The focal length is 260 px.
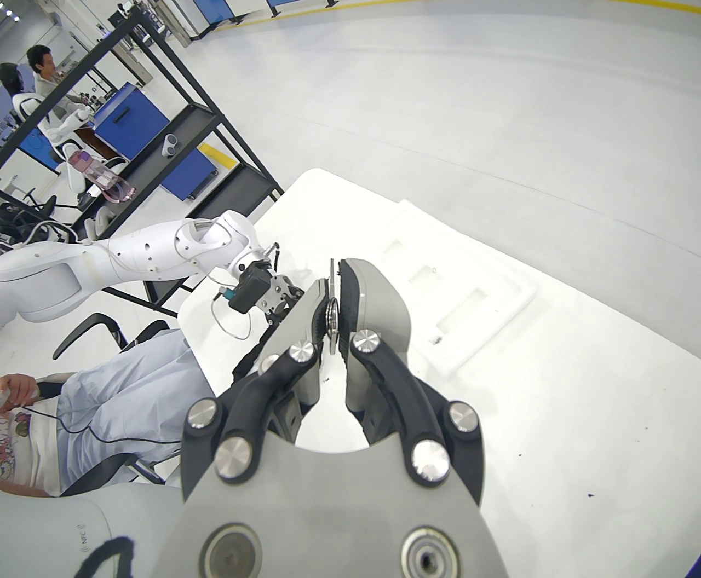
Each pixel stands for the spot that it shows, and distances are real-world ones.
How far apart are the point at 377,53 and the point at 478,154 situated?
60.37 inches

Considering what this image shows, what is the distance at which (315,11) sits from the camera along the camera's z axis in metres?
3.10

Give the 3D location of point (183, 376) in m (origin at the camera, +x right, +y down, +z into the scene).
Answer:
(-0.454, 0.286, 0.725)

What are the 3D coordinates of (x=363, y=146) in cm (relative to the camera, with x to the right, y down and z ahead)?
(12.6, -82.7, 165.8)

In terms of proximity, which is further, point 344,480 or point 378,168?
point 378,168

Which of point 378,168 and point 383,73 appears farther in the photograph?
point 383,73

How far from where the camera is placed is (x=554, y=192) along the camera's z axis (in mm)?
1094

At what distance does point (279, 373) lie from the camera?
80mm

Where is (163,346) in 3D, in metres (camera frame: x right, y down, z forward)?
(-0.559, 0.221, 0.793)

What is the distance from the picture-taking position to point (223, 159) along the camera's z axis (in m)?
2.14

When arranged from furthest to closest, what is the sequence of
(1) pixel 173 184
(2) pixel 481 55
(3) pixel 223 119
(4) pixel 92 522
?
(1) pixel 173 184
(2) pixel 481 55
(3) pixel 223 119
(4) pixel 92 522

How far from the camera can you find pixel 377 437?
78 mm

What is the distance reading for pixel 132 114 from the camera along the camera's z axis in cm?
158.0

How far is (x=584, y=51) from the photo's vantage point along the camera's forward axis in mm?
1352

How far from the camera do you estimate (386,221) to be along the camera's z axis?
560mm

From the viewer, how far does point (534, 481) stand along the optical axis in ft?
1.07

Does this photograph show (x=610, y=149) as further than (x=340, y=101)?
No

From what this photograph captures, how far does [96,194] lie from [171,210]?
2.504 feet

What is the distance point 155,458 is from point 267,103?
2757 mm

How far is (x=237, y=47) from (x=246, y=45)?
7.58 inches

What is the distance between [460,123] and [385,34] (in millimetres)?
1524

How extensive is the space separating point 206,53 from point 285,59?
245.6 cm

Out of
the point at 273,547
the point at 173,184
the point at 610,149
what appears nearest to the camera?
the point at 273,547
